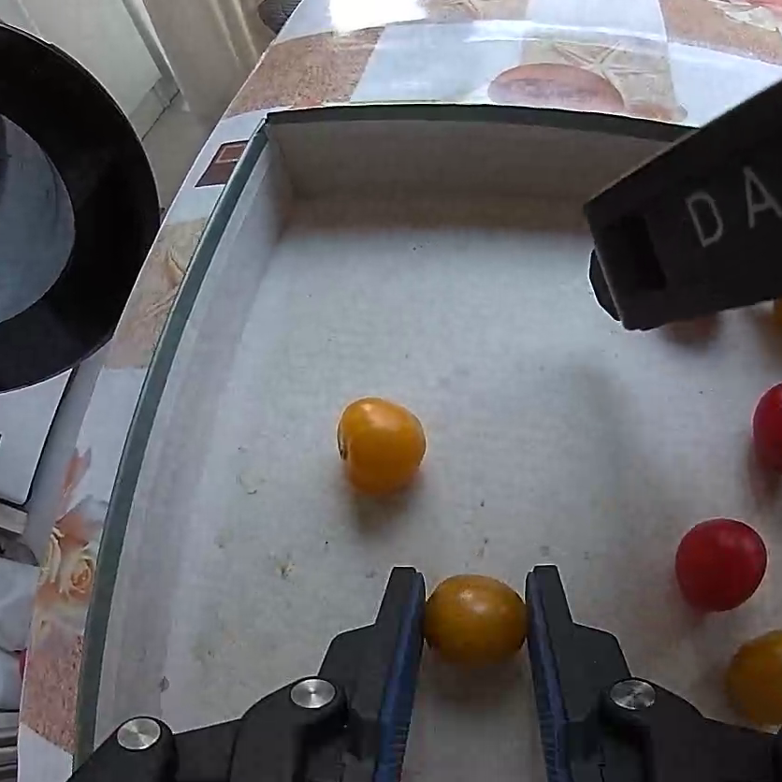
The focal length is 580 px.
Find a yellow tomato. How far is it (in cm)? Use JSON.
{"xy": [475, 621], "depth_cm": 11.1}
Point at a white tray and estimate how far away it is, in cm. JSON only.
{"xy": [283, 189], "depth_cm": 17.2}
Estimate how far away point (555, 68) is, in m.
0.20
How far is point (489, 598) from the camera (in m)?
0.11
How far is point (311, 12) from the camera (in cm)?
23.9
